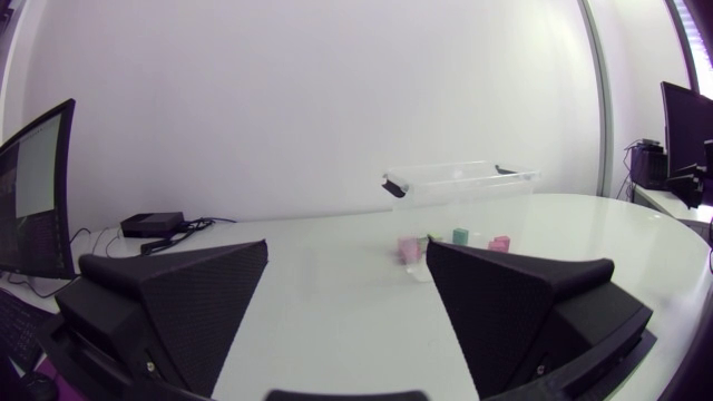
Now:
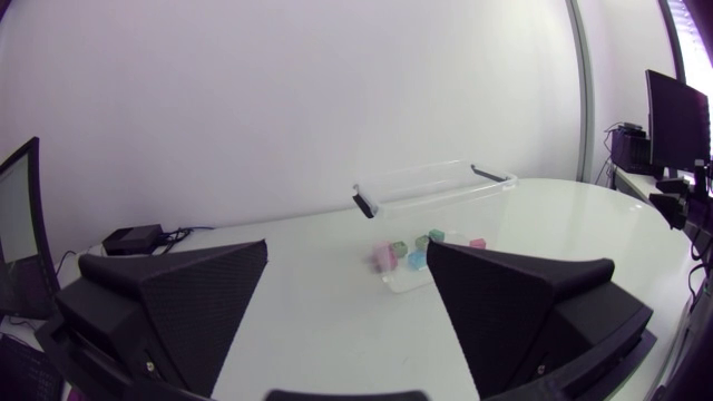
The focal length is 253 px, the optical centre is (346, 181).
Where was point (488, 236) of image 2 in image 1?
[512, 235]
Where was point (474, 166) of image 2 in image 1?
[498, 166]
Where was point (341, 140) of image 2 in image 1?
[369, 143]
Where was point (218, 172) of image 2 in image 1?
[247, 165]
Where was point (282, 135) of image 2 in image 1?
[312, 134]
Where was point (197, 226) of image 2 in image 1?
[219, 218]
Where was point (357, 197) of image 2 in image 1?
[386, 184]
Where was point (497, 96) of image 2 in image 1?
[520, 110]
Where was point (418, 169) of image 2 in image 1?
[444, 167]
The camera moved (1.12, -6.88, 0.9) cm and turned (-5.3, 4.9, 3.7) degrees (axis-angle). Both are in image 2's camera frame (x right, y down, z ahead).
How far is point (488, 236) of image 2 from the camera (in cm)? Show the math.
Match in image 1: (512, 235)
Lens distortion: too large to triangulate
Depth ≈ 42.7 cm
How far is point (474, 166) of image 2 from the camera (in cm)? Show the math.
Match in image 1: (498, 166)
Lens distortion: too large to triangulate
Depth ≈ 51.5 cm
